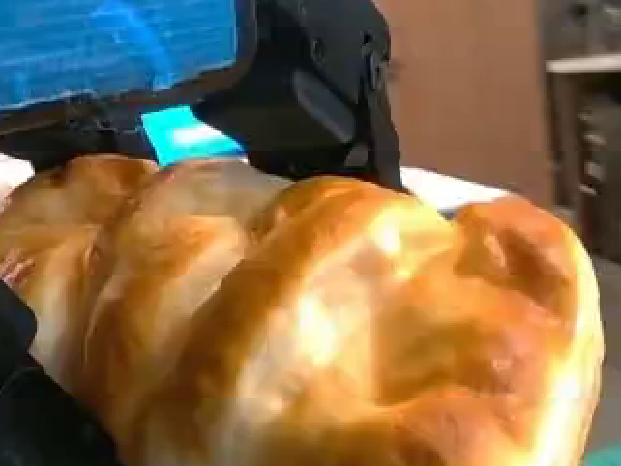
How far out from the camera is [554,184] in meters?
3.556

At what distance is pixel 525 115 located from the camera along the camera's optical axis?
353.8cm

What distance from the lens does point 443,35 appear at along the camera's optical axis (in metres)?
3.720

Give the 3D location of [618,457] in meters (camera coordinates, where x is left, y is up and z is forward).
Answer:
(-0.205, -0.151, 0.538)

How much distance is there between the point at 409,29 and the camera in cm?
383.9

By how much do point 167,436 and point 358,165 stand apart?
6.8 centimetres

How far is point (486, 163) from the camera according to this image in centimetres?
373.5

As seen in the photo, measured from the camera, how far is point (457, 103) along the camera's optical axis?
3.755 metres

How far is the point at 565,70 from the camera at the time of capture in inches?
131.36

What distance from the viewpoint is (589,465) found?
53.4 centimetres

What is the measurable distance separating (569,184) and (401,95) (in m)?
0.958

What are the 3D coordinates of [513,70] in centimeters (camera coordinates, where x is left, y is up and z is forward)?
(-90.3, 73.2, 352.2)

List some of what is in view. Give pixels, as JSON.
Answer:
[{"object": "bread", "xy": [337, 368]}]
